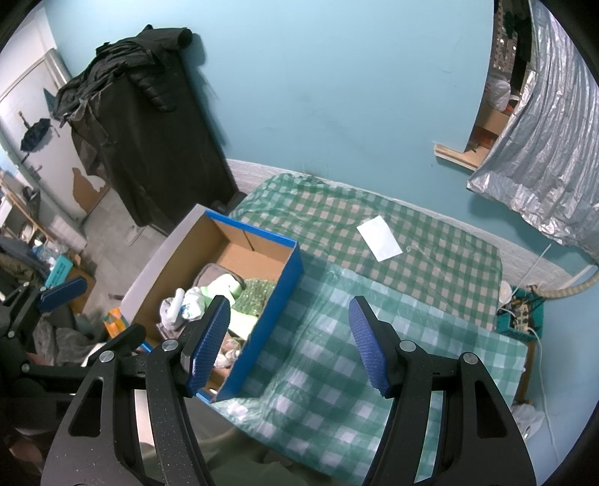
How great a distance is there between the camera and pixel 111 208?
6.210 feet

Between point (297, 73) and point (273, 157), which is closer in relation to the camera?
point (297, 73)

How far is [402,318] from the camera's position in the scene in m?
0.39

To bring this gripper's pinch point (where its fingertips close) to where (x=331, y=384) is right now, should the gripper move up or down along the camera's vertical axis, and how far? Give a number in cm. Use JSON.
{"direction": "down", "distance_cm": 21.8}

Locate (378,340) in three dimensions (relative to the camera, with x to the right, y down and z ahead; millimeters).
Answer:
(36, 40, 84)

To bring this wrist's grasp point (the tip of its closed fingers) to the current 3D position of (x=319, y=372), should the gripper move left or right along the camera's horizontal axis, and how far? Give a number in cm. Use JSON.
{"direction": "right", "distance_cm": 5.1}

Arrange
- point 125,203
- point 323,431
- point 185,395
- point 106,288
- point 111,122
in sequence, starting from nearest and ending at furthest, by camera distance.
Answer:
1. point 185,395
2. point 323,431
3. point 111,122
4. point 125,203
5. point 106,288

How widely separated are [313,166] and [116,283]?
63.90 inches

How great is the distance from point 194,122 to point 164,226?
1.871 feet

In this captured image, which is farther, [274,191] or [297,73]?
[274,191]

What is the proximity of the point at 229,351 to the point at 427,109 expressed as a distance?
79.3cm

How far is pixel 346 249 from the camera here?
870 millimetres

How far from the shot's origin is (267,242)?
0.45m

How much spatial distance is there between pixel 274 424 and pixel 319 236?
71.3cm

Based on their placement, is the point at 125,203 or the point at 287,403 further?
the point at 125,203

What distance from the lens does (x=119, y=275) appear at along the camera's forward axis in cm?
140.9

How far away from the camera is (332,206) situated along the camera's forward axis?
3.218 ft

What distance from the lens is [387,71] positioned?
47.9 cm

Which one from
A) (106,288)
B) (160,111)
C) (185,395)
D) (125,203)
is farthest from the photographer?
(106,288)

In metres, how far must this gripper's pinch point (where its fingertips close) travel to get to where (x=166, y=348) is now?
0.07

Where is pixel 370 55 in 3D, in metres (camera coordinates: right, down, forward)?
(0.223, -0.523, 0.459)

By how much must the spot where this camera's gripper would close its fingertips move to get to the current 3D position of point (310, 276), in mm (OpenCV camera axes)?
(41, 35, 342)

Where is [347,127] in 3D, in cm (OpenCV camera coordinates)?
(20.0, -40.3, 72.4)

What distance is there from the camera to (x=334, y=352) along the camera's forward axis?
381 millimetres

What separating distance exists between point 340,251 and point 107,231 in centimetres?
212.9

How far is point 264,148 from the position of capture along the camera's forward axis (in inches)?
39.87

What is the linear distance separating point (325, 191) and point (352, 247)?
0.29 metres
